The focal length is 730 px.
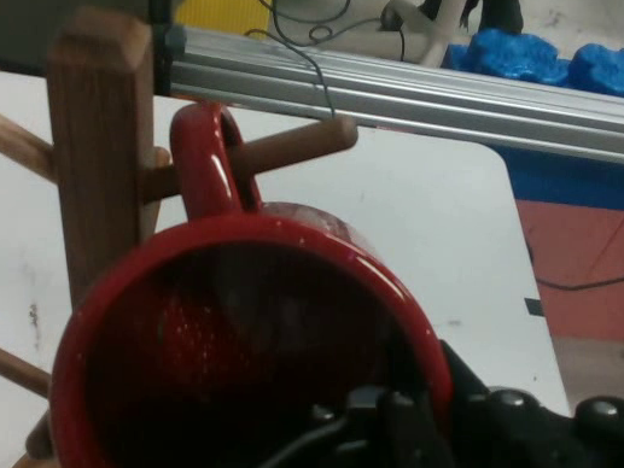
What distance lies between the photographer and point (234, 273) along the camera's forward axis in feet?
0.66

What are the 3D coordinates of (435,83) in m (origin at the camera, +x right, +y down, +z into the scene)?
(0.148, -0.181, 0.888)

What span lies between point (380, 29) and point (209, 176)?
200.5cm

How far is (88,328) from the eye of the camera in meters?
0.16

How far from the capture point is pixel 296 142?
186 millimetres

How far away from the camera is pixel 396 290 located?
0.504 feet

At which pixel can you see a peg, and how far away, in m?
(285, 145), 0.186 m

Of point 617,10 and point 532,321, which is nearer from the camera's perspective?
point 532,321

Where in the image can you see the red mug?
(237,356)

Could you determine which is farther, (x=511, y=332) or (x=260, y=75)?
(x=260, y=75)

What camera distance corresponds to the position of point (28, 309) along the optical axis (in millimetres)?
502

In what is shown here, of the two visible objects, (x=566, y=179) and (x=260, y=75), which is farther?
(x=566, y=179)

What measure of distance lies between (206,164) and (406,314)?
5.6cm

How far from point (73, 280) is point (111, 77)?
0.07 m

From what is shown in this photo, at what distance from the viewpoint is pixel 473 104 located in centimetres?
88.7

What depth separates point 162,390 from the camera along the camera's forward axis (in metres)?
0.20

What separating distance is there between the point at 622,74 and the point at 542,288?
39.1cm

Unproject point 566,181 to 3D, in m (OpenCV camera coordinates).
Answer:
(0.362, -0.075, 1.055)

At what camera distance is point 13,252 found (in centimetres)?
53.4
